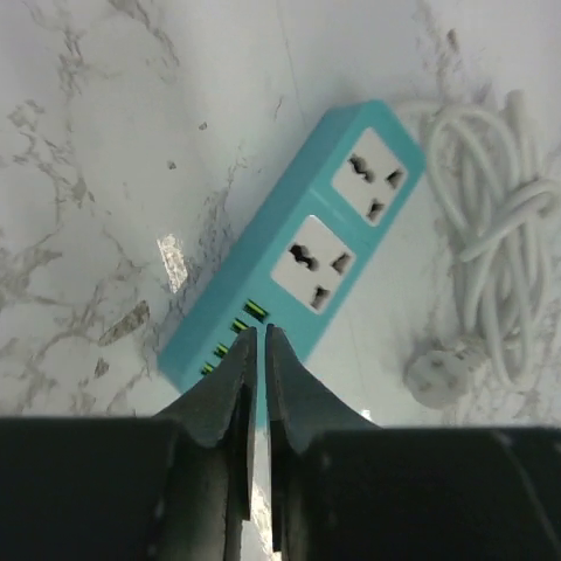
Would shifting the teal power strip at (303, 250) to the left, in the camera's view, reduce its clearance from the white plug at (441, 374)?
no
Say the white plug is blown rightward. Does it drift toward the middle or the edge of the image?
the edge
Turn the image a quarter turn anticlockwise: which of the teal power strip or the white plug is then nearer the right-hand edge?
the white plug
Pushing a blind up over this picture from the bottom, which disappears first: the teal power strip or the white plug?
the white plug
